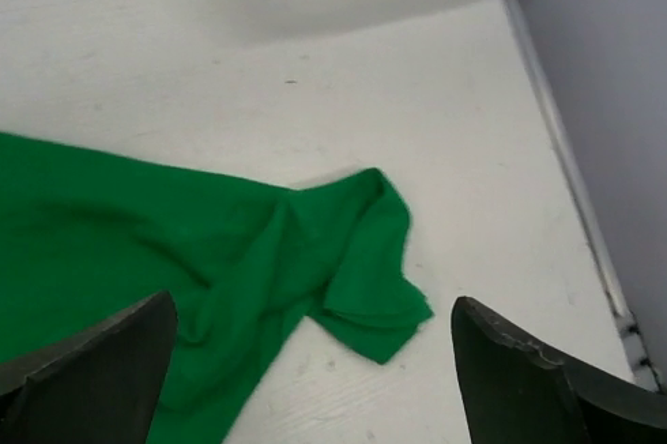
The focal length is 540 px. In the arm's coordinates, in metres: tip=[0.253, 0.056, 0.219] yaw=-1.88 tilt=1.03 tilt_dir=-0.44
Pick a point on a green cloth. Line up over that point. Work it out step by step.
Green cloth: pixel (29, 239)
Going straight down, the gripper lands at: (254, 312)
Offset right in the picture: about -0.136 m
Offset up in the picture: about 0.043 m
Picture right, in the arm's axes = (cos(yaw), sin(yaw)) = (cos(-1.88), sin(-1.88)) = (-0.304, -0.953)
Picture up, in the arm's axes = (-sin(yaw), cos(yaw)) = (0.953, -0.304)
Move = offset right * picture right + offset up * picture up = -0.136 * (-0.304, -0.953) + 0.043 * (0.953, -0.304) = (0.082, 0.117) m
New position = tip + move = (0.253, 0.056) + (0.082, 0.117) = (0.335, 0.173) m
Distance to move = sqrt(0.082^2 + 0.117^2) = 0.143 m
Lined up to begin with (within 0.02 m)? 0.143 >= 0.02, so no
